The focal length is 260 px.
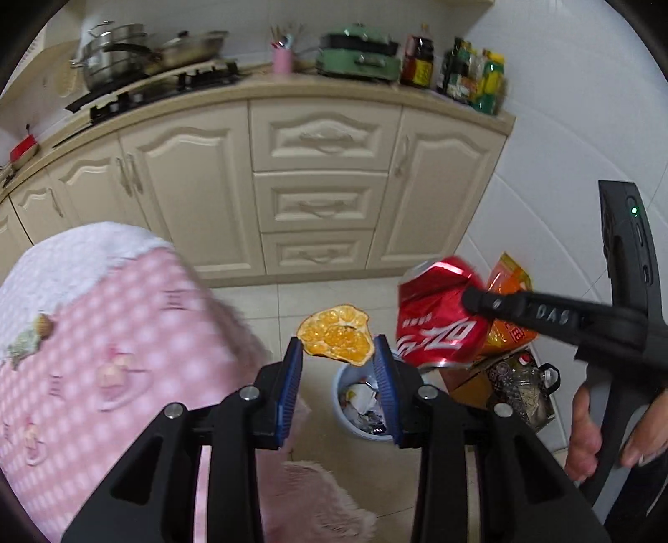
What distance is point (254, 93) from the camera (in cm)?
48.6

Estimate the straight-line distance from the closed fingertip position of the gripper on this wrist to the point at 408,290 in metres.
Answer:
0.114

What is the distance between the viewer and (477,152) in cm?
69.7

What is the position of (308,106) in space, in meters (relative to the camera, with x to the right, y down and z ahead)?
(-0.070, -0.440, 0.546)

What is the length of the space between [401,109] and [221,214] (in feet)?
2.077

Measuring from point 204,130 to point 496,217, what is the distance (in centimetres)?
98.8

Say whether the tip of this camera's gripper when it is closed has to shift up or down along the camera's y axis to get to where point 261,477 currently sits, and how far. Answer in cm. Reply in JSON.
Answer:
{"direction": "down", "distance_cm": 8.9}

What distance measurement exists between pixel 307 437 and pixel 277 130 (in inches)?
35.84

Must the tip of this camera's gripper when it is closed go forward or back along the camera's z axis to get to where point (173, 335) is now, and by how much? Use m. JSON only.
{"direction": "forward", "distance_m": 0.026}

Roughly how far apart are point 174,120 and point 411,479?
127.8cm

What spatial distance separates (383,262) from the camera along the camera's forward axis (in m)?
1.074

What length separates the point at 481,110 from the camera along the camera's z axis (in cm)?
61.3

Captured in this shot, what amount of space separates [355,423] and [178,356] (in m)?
0.714

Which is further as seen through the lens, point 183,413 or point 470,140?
point 470,140

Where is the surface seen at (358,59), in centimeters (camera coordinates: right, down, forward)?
(6.3, -62.9, 53.6)

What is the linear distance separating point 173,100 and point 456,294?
2.405 feet

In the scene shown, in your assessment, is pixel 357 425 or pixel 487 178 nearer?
pixel 357 425

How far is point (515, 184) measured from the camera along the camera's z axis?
67.0 cm

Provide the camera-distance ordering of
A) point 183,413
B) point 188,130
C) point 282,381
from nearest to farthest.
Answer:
point 183,413 → point 282,381 → point 188,130

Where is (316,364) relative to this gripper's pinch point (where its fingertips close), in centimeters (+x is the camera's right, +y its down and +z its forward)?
(-7.0, 27.0, 75.7)

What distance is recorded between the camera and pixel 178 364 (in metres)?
0.143

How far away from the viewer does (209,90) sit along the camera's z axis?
0.471 m

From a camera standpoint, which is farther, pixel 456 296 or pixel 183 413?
pixel 456 296

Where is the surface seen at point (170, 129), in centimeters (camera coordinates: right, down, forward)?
(-44.3, -40.1, 49.6)

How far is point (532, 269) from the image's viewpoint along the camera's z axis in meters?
0.649

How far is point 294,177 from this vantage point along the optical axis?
70.7 centimetres

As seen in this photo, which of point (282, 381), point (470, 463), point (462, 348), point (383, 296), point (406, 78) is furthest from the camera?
point (383, 296)
